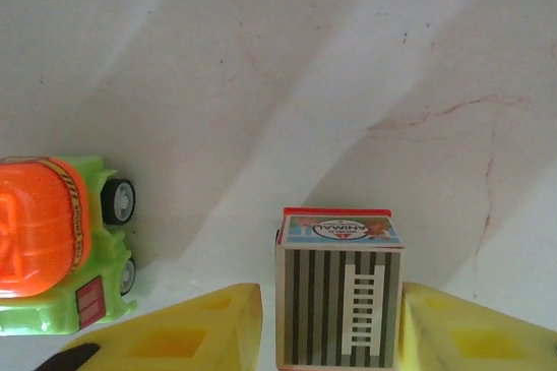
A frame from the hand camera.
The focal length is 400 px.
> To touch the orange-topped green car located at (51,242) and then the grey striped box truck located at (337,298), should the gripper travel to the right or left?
Right
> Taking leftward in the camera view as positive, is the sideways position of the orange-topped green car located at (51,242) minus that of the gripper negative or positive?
Positive
